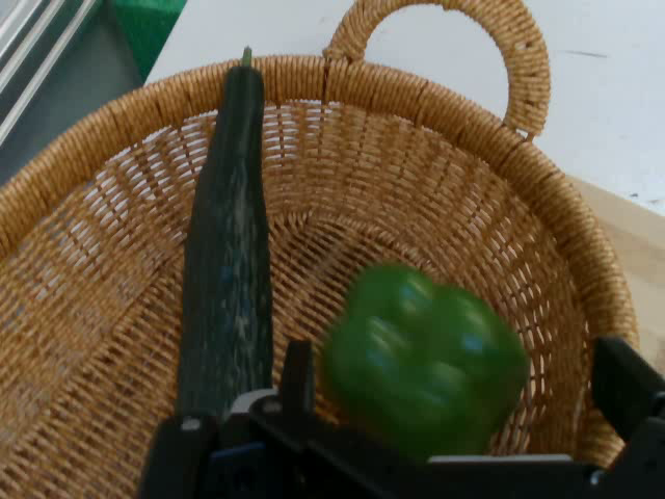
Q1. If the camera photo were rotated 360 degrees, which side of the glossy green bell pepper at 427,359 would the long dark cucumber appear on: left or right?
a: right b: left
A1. b: left

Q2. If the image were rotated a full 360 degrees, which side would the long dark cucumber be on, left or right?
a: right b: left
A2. b: left

